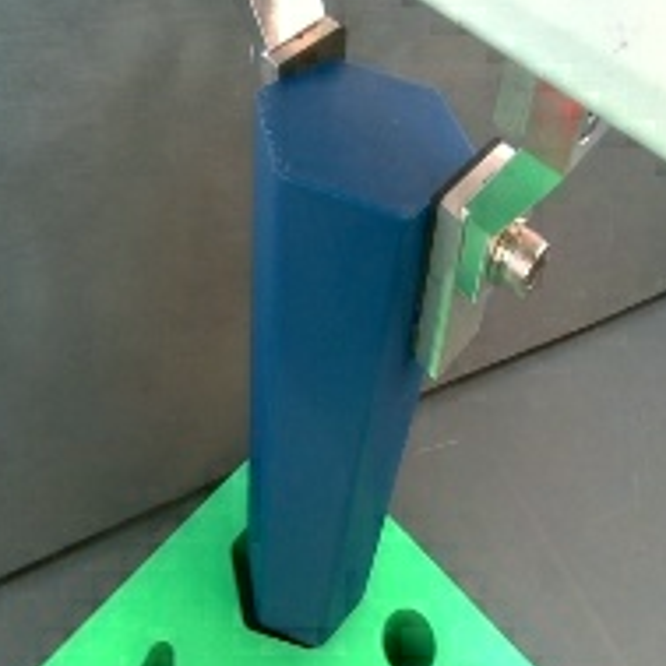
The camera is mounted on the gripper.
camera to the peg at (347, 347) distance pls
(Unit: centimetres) 12.5
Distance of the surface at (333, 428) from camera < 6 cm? no
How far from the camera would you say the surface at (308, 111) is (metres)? 0.123
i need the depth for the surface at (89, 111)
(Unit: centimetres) 26.6
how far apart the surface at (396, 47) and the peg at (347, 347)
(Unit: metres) 0.247
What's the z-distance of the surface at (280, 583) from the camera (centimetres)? 18.4
